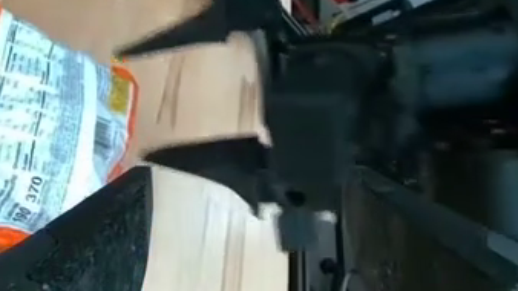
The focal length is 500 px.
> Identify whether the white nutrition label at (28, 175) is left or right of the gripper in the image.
Left.
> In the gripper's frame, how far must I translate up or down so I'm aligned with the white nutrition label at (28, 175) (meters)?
Down by 0.064 m.
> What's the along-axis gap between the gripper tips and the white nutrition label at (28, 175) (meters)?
0.120 m.
